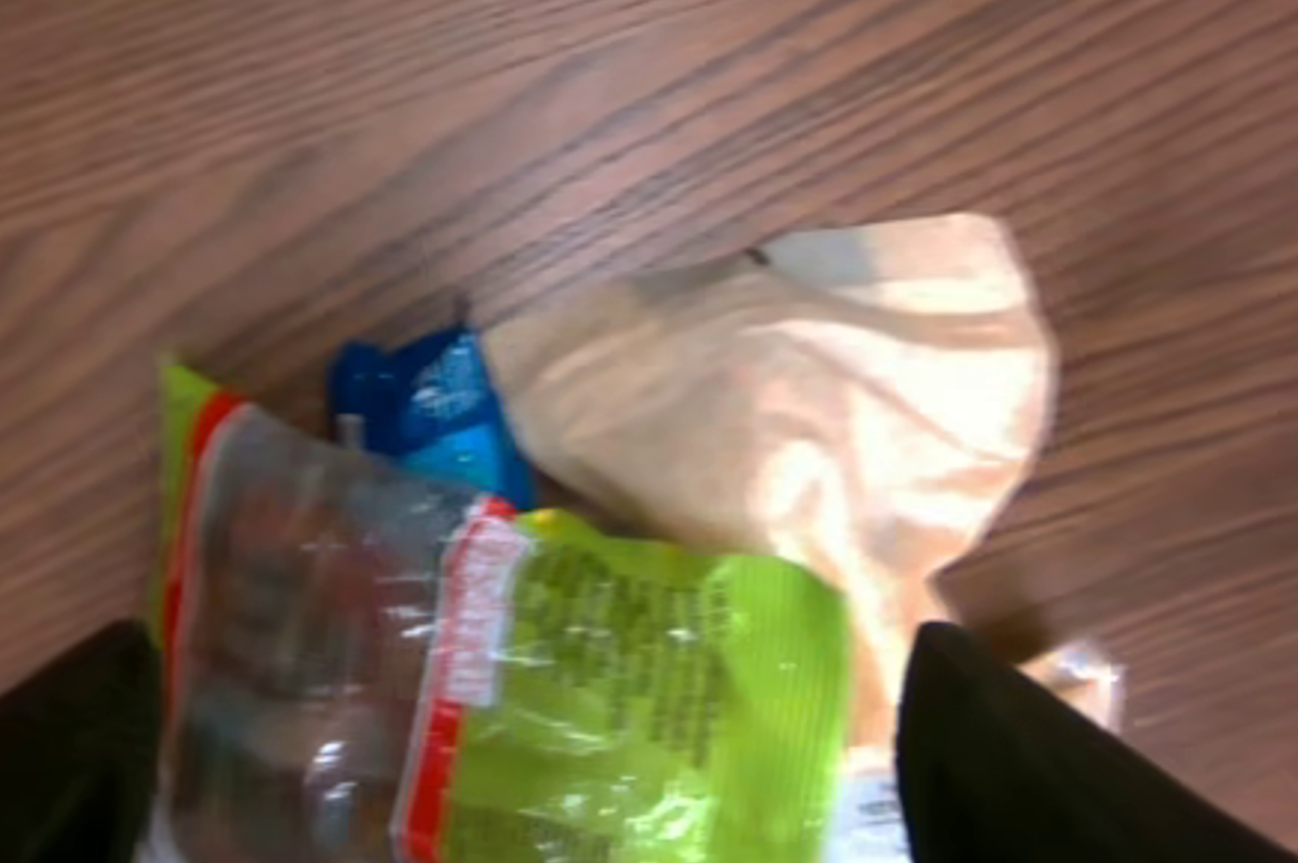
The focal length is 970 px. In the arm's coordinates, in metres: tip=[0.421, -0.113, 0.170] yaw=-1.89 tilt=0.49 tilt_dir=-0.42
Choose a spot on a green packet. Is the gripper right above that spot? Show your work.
Green packet: at (486, 685)
Spot straight below the gripper: (483, 500)
Offset right in the image ~ 0.001 m
Offset up in the image ~ -0.040 m
Image right, in the arm's axes = (cos(yaw), sin(yaw)) = (cos(-1.89), sin(-1.89)) = (-0.314, -0.949)
Image up, in the arm's axes = (-sin(yaw), cos(yaw)) = (0.949, -0.314)
Move = offset right * image right + offset up * image up = 0.001 * (-0.314, -0.949) + (-0.040) * (0.949, -0.314) = (-0.038, 0.012) m
Target = tip + move = (0.421, -0.113) + (-0.038, 0.012) = (0.383, -0.101) m
Distance to move = sqrt((-0.038)**2 + 0.012**2) = 0.040 m
Lined up (within 0.02 m)? 0.040 >= 0.02, so no
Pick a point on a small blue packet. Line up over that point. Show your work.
Small blue packet: at (412, 394)
Spot straight below the gripper: (483, 500)
Offset right in the image ~ -0.016 m
Offset up in the image ~ 0.023 m
Image right, in the arm's axes = (cos(yaw), sin(yaw)) = (cos(-1.89), sin(-1.89)) = (-0.314, -0.949)
Image up, in the arm's axes = (-sin(yaw), cos(yaw)) = (0.949, -0.314)
Move = offset right * image right + offset up * image up = -0.016 * (-0.314, -0.949) + 0.023 * (0.949, -0.314) = (0.027, 0.008) m
Target = tip + move = (0.421, -0.113) + (0.027, 0.008) = (0.448, -0.105) m
Distance to move = sqrt(0.027**2 + 0.008**2) = 0.028 m
Already lined up (within 0.02 m)? 0.028 >= 0.02, so no
